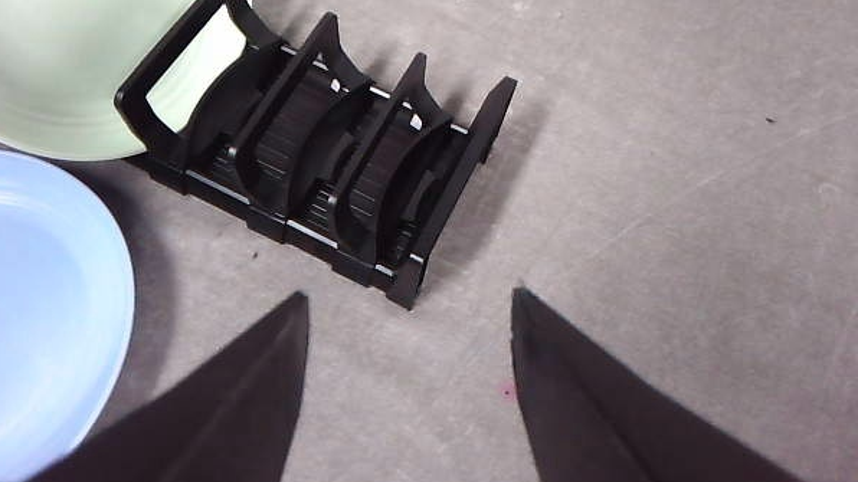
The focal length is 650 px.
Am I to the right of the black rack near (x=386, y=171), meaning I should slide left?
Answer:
yes
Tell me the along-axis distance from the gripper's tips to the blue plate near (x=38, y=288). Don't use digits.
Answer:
nineteen centimetres
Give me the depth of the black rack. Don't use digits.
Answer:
thirty-eight centimetres
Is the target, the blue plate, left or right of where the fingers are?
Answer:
left
